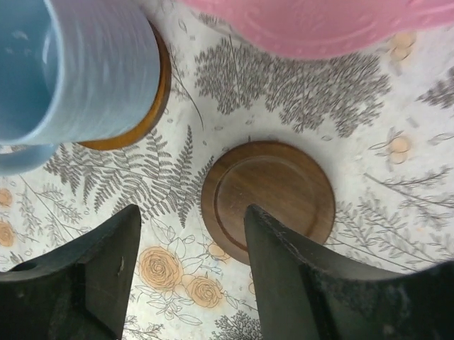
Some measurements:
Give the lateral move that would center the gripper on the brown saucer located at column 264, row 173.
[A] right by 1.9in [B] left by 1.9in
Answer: A
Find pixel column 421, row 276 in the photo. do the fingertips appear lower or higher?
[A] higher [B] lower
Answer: A
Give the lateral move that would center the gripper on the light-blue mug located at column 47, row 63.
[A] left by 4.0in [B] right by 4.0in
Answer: A
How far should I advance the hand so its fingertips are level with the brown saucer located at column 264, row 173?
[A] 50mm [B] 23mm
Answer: A
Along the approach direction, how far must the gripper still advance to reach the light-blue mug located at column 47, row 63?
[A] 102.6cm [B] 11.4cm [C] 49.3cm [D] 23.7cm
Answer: B
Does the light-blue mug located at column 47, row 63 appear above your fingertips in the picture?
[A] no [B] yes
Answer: B
